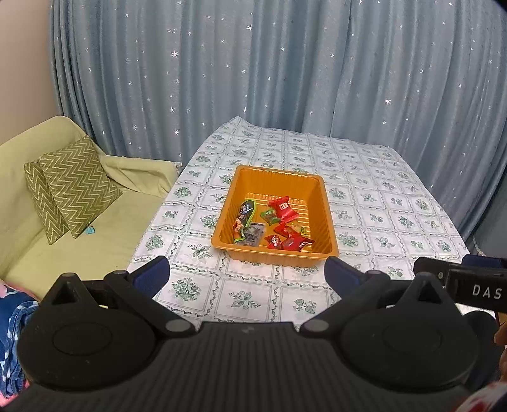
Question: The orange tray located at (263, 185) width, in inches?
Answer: 8.5

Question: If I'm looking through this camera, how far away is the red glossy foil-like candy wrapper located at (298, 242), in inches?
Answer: 16.4

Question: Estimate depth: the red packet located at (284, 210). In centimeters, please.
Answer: 52.5

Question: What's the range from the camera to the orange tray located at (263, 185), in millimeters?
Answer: 596

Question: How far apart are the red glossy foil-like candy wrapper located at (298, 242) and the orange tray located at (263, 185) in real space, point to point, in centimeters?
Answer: 22.0

